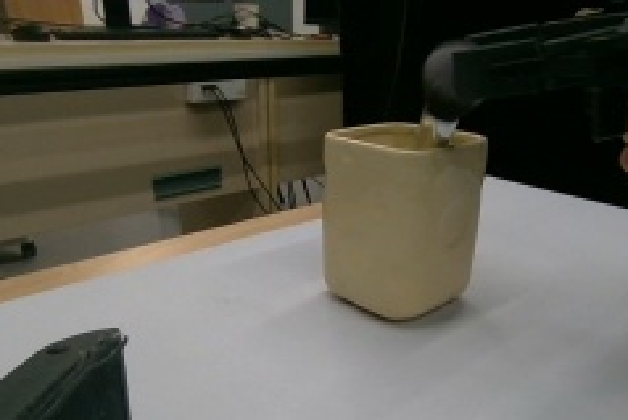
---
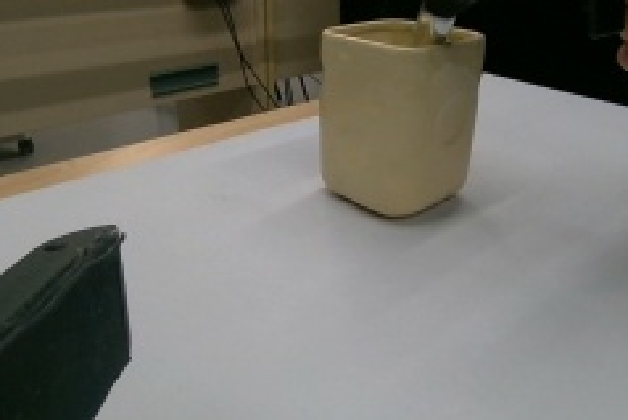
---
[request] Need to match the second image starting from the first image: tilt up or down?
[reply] Down
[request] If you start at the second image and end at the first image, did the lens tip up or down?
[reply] Up
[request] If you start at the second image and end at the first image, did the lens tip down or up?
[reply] Up
